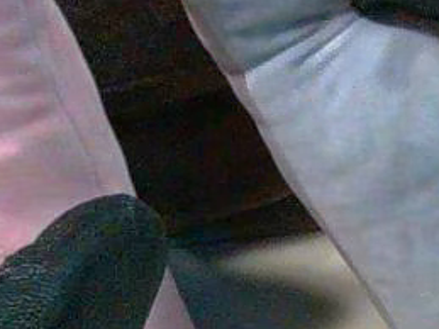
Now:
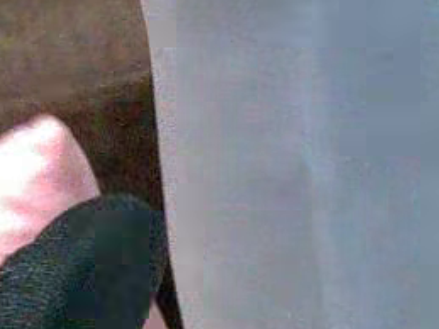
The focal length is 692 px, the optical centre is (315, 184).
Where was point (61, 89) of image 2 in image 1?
out of view
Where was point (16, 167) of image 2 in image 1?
out of view
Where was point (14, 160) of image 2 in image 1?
out of view
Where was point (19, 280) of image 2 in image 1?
on the gripper
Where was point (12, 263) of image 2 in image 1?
on the gripper
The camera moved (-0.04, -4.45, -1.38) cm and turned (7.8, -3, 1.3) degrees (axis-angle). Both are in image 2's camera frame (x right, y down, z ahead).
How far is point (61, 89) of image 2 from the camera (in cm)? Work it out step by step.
Same point in image 1: out of view, so can't triangulate
Depth ≈ 33.0 cm
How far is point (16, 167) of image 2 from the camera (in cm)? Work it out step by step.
Same point in image 1: out of view, so can't triangulate
Depth ≈ 27.0 cm
